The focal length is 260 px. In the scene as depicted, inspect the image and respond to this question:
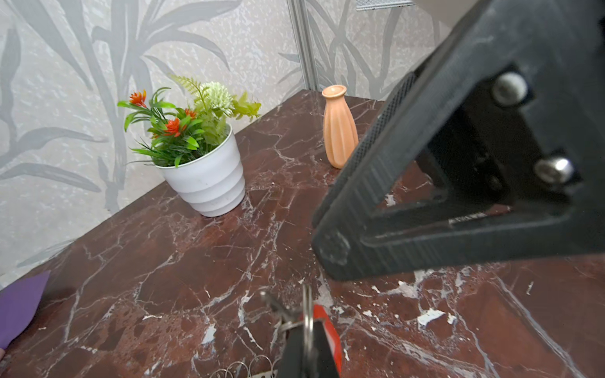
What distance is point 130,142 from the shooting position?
54.8cm

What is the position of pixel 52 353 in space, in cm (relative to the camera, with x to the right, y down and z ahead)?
(-31.4, 19.3, 33.8)

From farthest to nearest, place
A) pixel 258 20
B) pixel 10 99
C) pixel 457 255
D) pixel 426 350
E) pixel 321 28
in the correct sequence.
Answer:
1. pixel 321 28
2. pixel 258 20
3. pixel 10 99
4. pixel 426 350
5. pixel 457 255

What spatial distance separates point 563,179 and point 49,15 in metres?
0.64

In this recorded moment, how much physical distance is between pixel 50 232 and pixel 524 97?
685mm

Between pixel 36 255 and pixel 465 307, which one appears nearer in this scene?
pixel 465 307

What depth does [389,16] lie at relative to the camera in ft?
1.88

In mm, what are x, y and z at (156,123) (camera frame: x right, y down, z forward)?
(-197, -83, 361)

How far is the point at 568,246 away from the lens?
2.45 inches

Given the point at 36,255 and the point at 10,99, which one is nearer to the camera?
the point at 10,99

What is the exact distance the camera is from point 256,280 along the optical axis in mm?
345

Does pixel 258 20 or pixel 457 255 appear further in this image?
pixel 258 20

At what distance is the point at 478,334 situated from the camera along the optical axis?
0.804ft

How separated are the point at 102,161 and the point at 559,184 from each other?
2.132 feet

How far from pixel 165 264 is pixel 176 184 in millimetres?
114

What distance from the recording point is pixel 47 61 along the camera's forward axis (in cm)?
43.3

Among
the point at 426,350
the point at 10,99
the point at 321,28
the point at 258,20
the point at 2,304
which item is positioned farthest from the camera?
the point at 321,28

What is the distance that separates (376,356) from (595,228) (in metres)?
0.24

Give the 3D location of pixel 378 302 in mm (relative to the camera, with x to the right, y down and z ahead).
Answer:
(84, 117, 288)

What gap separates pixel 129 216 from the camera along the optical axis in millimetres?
518

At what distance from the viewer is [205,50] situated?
1.957ft

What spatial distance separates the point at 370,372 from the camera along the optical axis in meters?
0.24

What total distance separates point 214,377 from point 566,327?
33.7 centimetres
